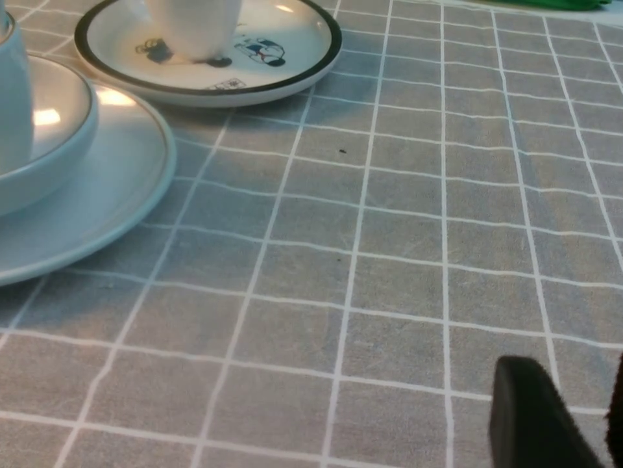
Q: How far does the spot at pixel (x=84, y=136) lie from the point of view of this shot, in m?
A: 0.290
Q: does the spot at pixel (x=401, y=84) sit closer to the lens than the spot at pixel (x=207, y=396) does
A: No.
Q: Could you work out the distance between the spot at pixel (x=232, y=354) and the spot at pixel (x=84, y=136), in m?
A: 0.126
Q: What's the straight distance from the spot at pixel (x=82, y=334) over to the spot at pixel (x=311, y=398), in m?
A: 0.103
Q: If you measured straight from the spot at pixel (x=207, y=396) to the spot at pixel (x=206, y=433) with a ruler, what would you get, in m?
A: 0.016
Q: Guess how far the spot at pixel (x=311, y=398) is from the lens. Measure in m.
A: 0.242
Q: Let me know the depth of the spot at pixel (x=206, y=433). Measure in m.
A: 0.231
